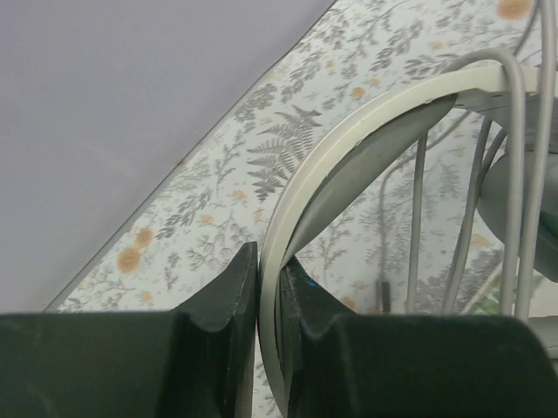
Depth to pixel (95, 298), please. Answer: Roughly 507mm from the viewpoint.
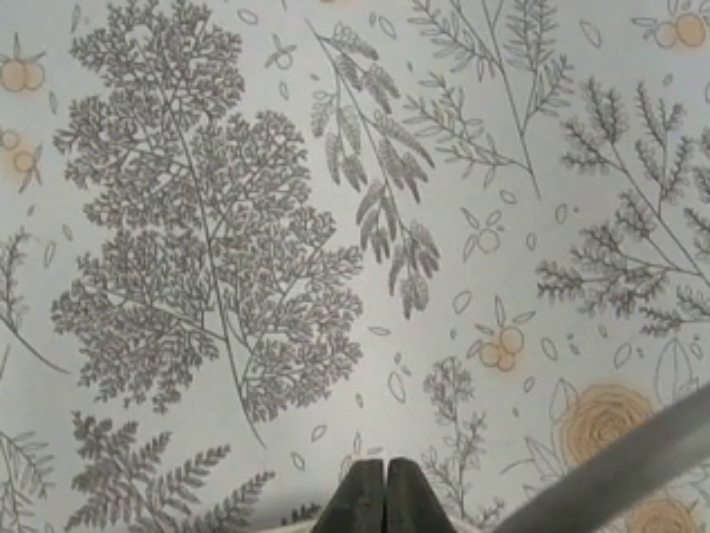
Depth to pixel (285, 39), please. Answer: Roughly 327mm from the viewpoint.
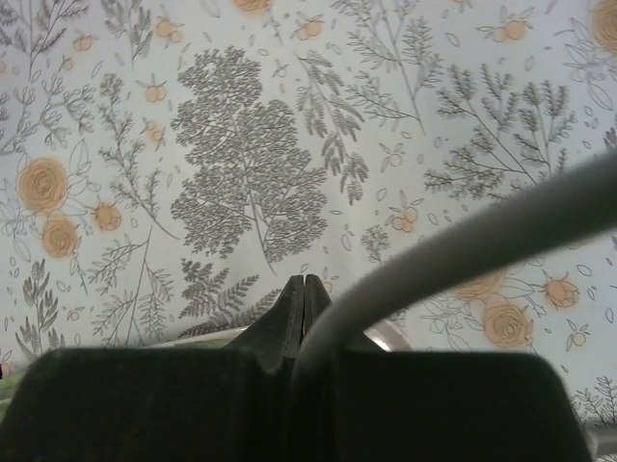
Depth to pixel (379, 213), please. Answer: Roughly 247mm from the viewpoint.
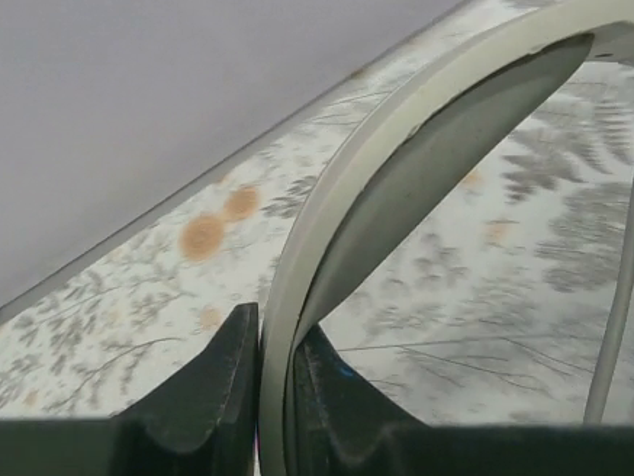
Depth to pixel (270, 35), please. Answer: Roughly 396mm from the viewpoint.
